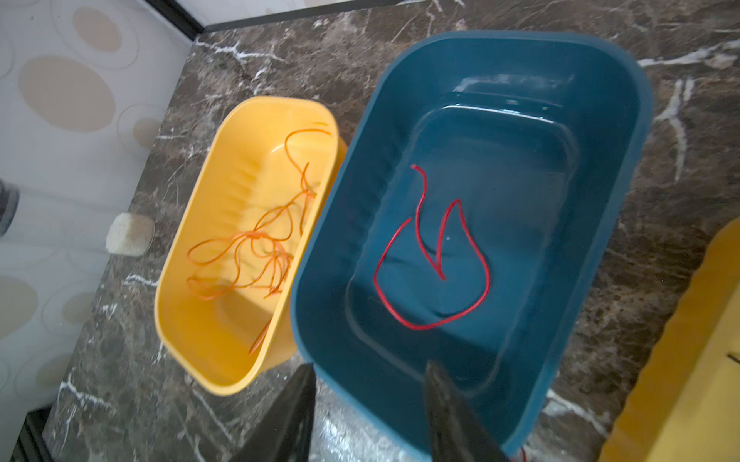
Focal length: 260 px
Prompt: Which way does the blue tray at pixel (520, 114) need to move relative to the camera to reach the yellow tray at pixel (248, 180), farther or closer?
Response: farther

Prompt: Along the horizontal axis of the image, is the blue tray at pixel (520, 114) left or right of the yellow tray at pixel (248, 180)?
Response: right

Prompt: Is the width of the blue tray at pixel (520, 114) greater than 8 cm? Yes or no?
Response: yes

